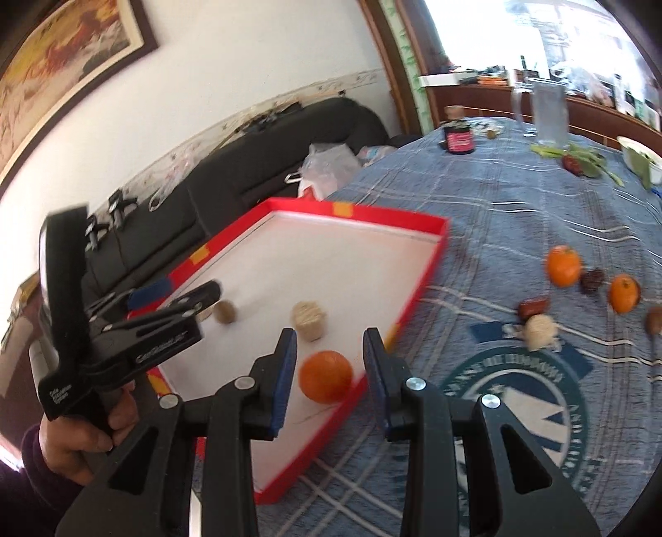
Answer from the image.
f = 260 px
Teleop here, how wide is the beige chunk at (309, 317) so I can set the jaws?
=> 2.4 cm
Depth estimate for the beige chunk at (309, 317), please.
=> 17.3 cm
